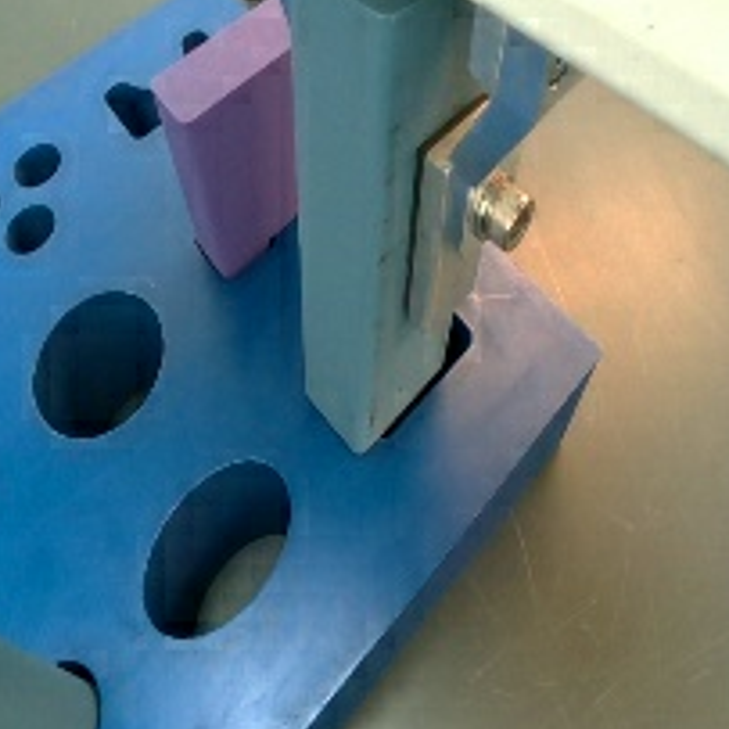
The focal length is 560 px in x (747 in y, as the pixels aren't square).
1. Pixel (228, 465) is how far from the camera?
167 millimeters.
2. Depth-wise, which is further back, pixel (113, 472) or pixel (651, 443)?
Pixel (651, 443).
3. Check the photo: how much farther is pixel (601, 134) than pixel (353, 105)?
177 millimeters.
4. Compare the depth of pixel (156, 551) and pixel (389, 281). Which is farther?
Pixel (156, 551).
